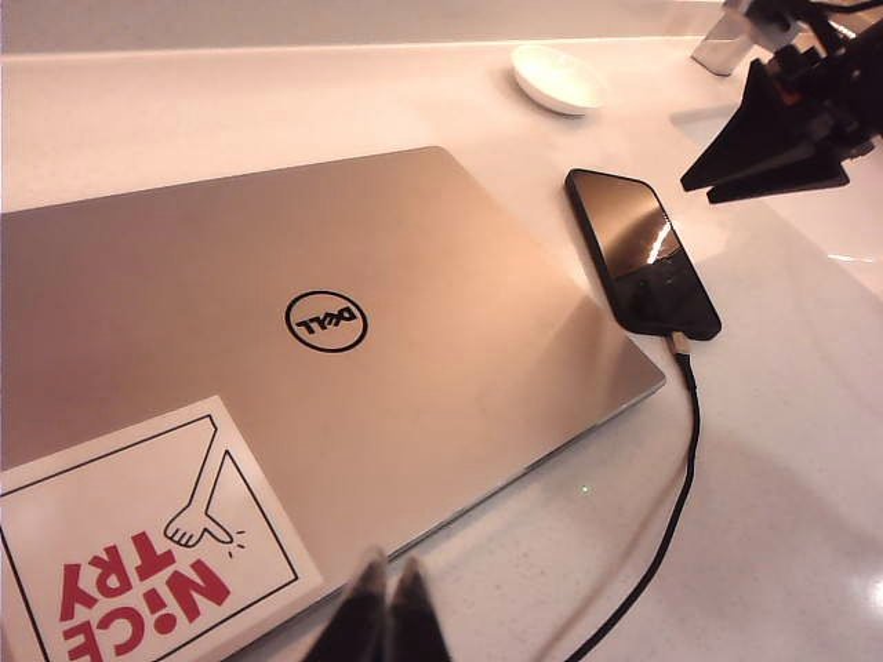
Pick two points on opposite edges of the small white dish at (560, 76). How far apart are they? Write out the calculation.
Real span ≈ 9.6 cm
Opposite edges: (510, 62), (599, 98)
Apparent span = sqrt((599 - 510)^2 + (98 - 62)^2) = 96 px
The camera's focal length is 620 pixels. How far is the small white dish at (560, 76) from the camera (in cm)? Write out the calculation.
Depth = focal length * real span / apparent span = 620 * 9.6 / 96 = 62.0 cm
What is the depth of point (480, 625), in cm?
25.9
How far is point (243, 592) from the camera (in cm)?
21.9
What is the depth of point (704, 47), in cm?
79.1
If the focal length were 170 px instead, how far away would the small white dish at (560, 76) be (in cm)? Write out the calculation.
Depth = focal length * real span / apparent span = 170 * 9.6 / 96 = 17.0 cm
